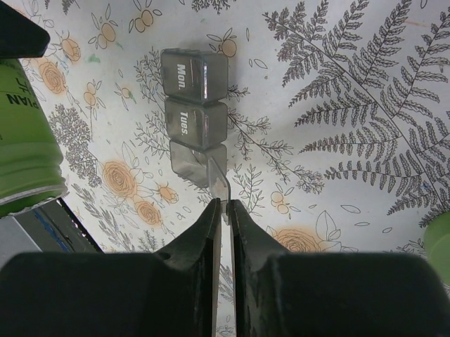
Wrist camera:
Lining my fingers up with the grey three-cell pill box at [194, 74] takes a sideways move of 0.016 metres to the left.
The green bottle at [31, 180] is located 0.088 metres from the end effector's fingertips.
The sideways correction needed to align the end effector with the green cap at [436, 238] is 0.119 metres to the right.
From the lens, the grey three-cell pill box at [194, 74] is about 0.151 metres away.
